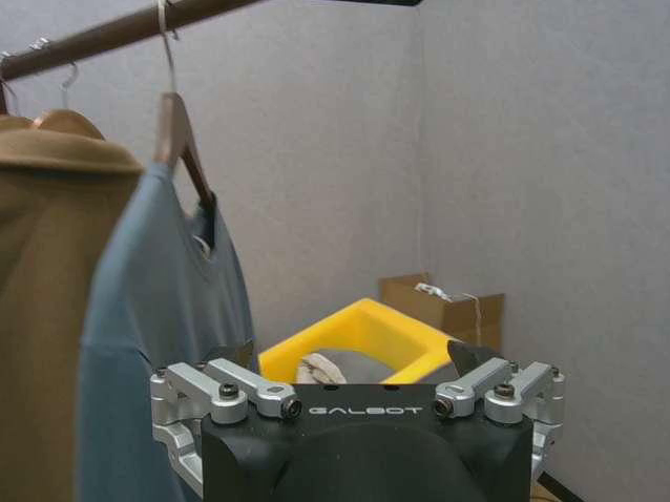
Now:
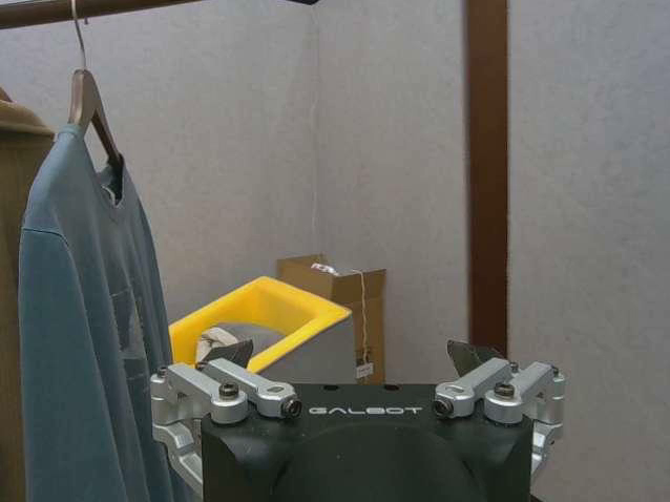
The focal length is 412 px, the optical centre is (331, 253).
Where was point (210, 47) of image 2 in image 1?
[311, 62]
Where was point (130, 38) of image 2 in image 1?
[235, 60]
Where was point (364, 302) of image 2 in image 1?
[480, 332]
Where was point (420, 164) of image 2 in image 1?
[550, 173]
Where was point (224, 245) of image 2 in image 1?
[324, 264]
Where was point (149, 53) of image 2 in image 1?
[252, 73]
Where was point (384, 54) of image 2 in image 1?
[503, 49]
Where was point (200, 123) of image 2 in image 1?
[300, 140]
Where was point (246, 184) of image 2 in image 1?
[347, 200]
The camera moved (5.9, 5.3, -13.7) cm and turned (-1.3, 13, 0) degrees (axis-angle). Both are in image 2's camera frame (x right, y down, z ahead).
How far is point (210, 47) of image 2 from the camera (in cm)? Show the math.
In image 1: (311, 62)
Lens distortion: small
Without the rotation = (311, 62) rotated by (1.3, -13, 0) degrees = (214, 43)
Disparity in x = 214 − 210 = 4 px, too small to triangulate
Depth by eye ≈ 199.6 cm
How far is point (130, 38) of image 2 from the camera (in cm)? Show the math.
In image 1: (235, 60)
Lens distortion: small
Without the rotation = (235, 60) rotated by (1.3, -13, 0) degrees = (127, 31)
Disparity in y = 31 − 38 = -7 px, too small to triangulate
Depth by eye ≈ 182.9 cm
